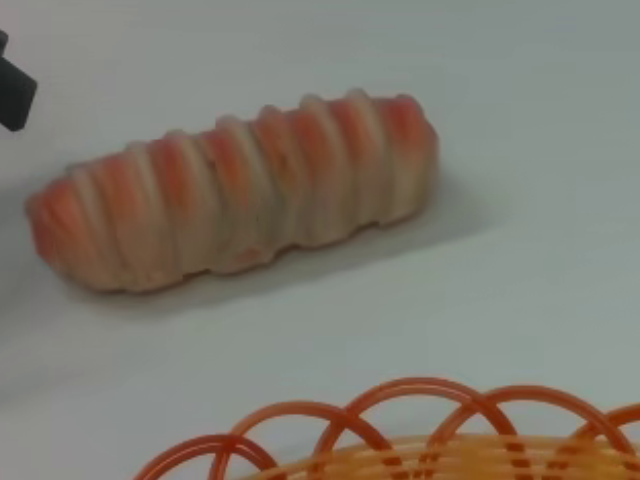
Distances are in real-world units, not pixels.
range the spot at (554, 62) to the spot at (181, 396)	10 inches
viewer distance to the spot at (15, 95)	17 inches
the spot at (554, 62) depth (from camera)	22 inches
z offset the spot at (245, 25) from the spot at (81, 243)	9 inches
viewer distance to the spot at (489, 58)	23 inches
est. distance the spot at (81, 243) to the spot at (489, 58)	9 inches
distance from the spot at (15, 95) to the spot at (245, 25)	9 inches
